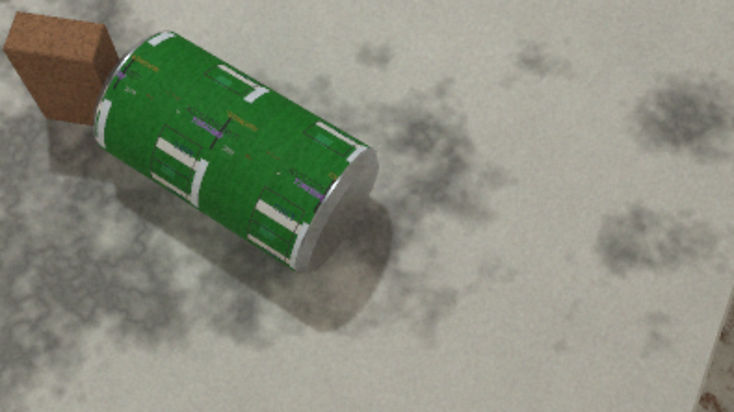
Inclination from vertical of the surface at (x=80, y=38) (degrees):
90
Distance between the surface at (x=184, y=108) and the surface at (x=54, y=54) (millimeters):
64
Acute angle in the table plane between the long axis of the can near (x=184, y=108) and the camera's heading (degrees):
60
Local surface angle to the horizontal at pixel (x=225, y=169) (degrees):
35
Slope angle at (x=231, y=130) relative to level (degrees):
7
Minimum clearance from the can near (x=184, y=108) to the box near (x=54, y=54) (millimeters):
4
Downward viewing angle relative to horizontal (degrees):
69
